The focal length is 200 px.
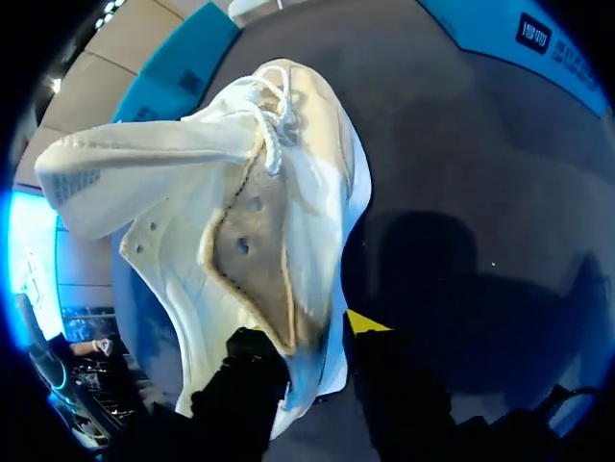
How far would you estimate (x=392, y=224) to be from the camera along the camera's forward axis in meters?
0.139

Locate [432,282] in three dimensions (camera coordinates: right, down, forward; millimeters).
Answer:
(79, 32, 126)

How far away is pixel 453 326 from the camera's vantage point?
116 mm

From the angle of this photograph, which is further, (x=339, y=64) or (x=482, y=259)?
(x=339, y=64)

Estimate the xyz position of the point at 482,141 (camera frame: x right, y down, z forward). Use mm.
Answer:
(135, -79, 114)

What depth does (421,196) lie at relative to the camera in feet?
0.436

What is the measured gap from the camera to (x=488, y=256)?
11.1cm

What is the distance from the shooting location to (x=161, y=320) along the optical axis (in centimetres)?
24.6

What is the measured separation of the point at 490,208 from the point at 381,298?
4.35 inches

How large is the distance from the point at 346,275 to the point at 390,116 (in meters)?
0.138

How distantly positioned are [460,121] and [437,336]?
0.176m

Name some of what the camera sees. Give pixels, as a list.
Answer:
- shoe (258, 221)

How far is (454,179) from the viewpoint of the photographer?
124 millimetres

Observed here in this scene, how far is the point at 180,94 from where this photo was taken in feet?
0.701

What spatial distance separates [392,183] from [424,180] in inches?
0.98

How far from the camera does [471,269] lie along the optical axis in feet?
0.380

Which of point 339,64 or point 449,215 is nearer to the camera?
point 449,215
